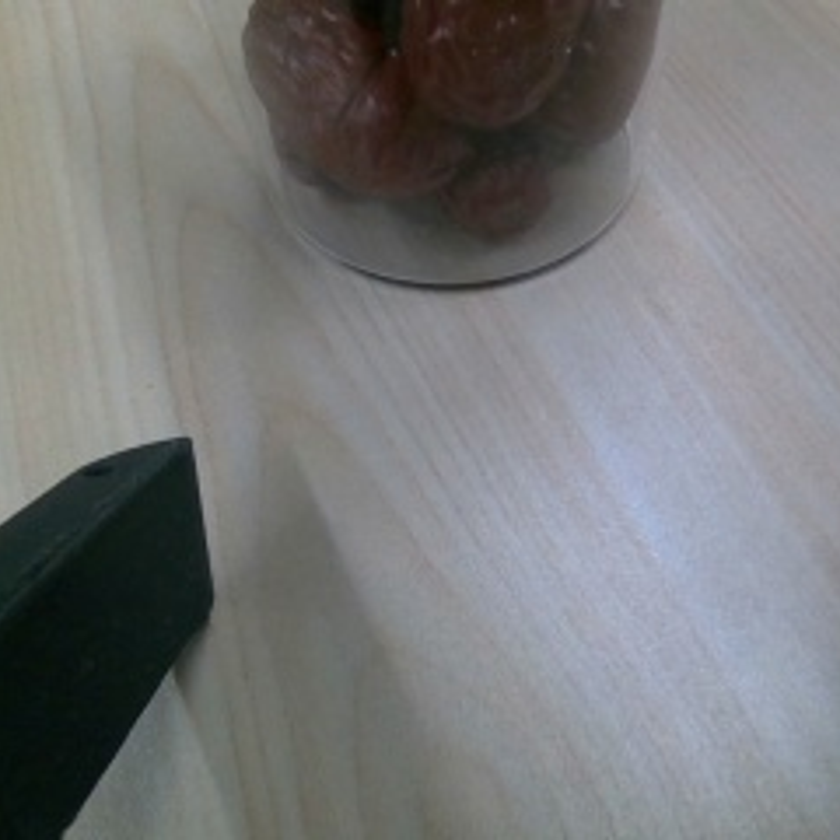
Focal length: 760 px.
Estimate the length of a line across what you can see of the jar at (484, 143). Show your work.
Real span ≈ 5.3 cm
Edges: (274, 143), (631, 143)
Apparent span = 631 - 274 = 357 px
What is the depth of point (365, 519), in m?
0.10
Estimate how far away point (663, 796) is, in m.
0.09
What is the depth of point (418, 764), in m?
0.09
